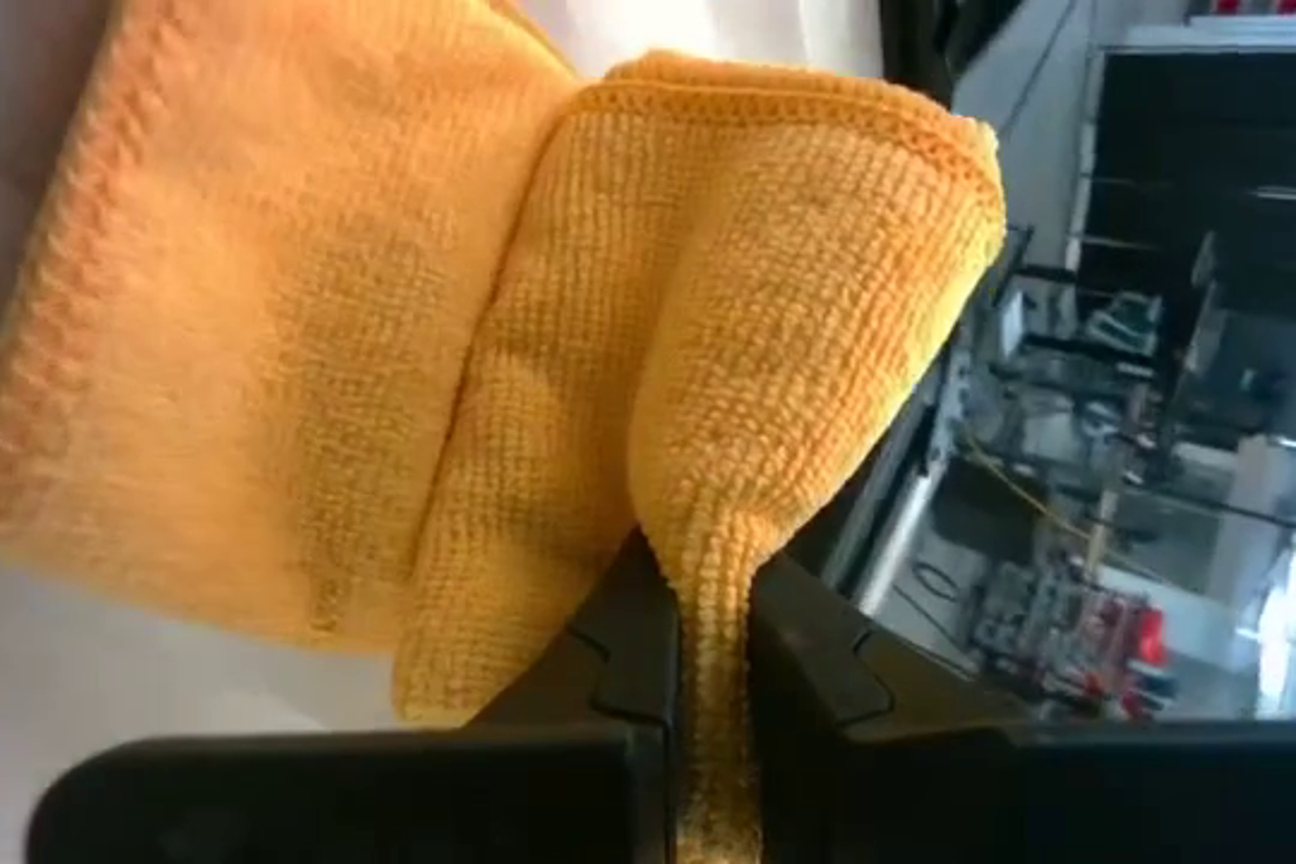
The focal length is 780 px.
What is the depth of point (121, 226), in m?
0.093
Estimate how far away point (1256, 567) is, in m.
3.678
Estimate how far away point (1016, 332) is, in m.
4.209
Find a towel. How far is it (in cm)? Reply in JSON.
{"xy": [464, 310], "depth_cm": 11.4}
